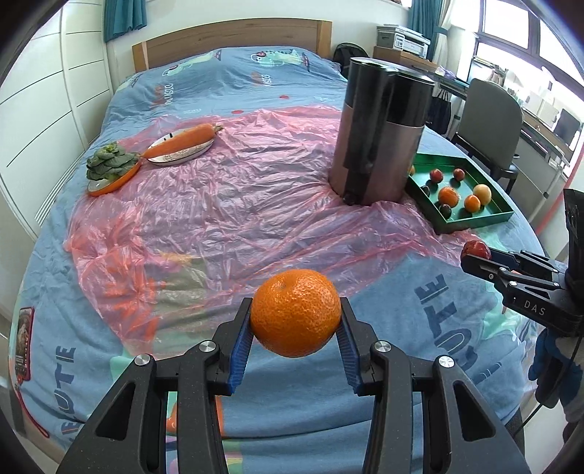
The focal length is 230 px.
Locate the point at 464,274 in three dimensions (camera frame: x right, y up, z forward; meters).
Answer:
(0.259, -0.043, 0.267)

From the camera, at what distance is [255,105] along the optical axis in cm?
68.0

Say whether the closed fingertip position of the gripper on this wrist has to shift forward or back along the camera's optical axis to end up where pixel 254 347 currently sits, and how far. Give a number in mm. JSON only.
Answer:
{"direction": "forward", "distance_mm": 85}

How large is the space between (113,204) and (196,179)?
0.188 metres

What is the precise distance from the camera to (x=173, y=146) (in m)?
0.439

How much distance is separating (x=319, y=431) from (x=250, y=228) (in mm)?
272

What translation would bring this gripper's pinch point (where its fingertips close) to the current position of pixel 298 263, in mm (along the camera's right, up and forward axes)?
(6, 14, 149)

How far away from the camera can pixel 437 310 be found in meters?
0.245

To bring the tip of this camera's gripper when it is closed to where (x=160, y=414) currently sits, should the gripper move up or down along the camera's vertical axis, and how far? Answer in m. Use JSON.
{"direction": "down", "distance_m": 0.021}

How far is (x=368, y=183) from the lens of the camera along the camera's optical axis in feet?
1.081

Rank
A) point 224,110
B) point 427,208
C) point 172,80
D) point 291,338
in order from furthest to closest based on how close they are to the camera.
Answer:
point 172,80 > point 224,110 > point 427,208 > point 291,338

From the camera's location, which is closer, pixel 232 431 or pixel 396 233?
pixel 232 431

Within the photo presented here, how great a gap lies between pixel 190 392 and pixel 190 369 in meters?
0.011

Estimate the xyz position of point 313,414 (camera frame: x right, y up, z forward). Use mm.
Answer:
(19, -165, 174)

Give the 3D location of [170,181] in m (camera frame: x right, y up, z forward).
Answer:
(-0.245, 0.131, 0.385)

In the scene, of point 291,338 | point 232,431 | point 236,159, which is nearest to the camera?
point 291,338

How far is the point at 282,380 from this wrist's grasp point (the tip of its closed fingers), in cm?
11.8

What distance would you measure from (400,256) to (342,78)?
1.438 metres

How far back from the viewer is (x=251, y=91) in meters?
0.843

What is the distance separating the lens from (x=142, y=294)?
243mm

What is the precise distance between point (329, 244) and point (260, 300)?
210 mm

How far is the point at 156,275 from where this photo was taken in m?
0.263

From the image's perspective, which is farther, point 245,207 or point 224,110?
point 224,110

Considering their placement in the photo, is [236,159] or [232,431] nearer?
[232,431]

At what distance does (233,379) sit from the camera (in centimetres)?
6.5

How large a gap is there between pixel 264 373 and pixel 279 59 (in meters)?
1.483

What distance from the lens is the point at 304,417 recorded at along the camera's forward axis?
0.563ft
